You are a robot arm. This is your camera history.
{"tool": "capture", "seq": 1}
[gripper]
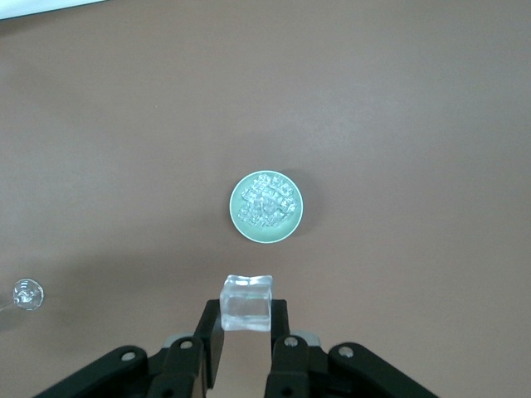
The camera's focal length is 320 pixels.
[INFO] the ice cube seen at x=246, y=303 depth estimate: 15 cm
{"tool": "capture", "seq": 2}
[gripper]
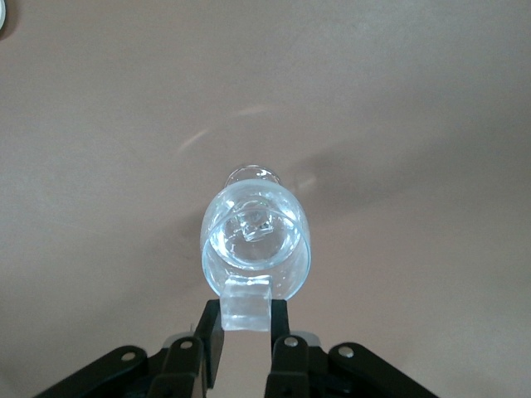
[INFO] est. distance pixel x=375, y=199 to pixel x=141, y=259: 29 cm
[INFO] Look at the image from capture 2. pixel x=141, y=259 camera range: 39 cm
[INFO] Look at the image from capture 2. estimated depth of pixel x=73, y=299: 39 cm
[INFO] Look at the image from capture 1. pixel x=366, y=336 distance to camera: 66 cm
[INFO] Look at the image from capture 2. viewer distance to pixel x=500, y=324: 43 cm
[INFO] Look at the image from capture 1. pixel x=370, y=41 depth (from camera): 60 cm
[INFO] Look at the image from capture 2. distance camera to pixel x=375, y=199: 39 cm
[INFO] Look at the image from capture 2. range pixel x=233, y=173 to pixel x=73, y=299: 25 cm
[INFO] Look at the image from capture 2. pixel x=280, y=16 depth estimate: 34 cm
